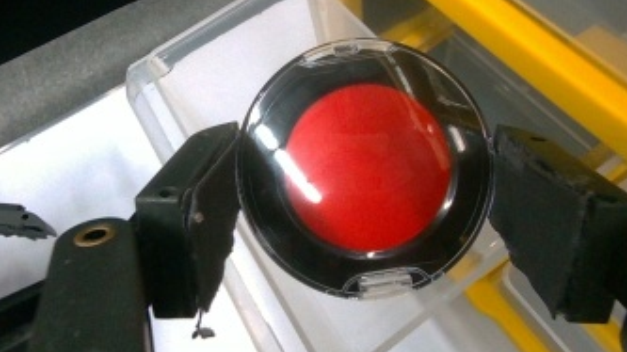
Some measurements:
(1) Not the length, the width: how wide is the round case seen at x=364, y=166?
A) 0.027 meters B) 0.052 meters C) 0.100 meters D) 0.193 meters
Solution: B) 0.052 meters
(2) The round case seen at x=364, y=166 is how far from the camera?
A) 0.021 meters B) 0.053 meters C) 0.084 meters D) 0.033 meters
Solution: C) 0.084 meters
